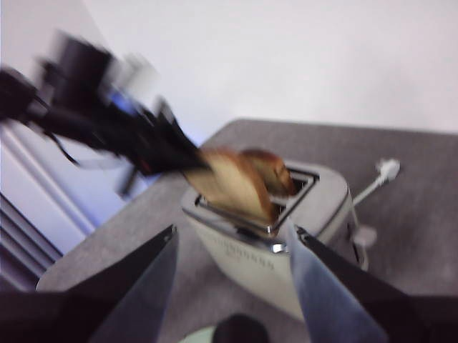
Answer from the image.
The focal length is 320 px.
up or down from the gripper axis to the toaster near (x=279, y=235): down
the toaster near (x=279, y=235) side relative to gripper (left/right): right
